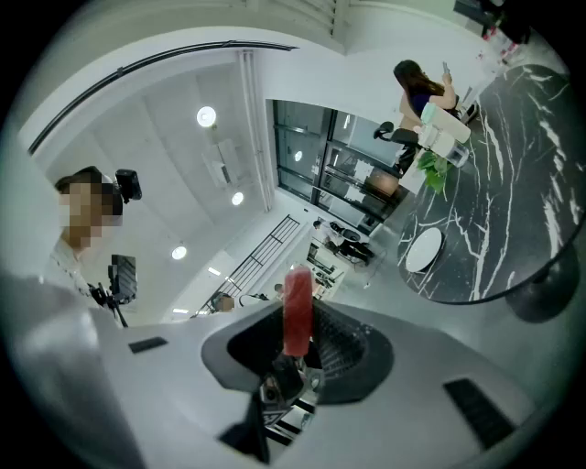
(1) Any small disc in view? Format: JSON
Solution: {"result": true}
